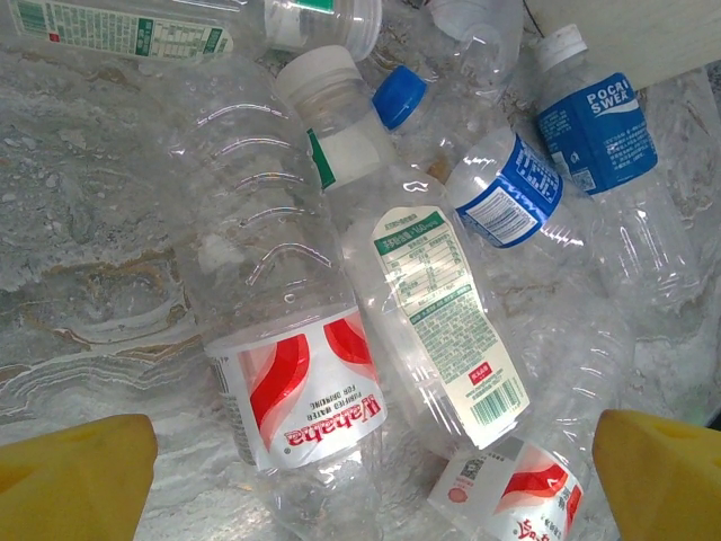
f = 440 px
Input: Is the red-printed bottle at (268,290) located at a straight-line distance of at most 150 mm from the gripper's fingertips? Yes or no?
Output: Yes.
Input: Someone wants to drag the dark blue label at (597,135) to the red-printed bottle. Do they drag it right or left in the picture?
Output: Left.
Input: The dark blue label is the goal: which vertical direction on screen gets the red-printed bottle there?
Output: Up.
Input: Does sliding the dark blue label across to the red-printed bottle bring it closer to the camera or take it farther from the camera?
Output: Closer.
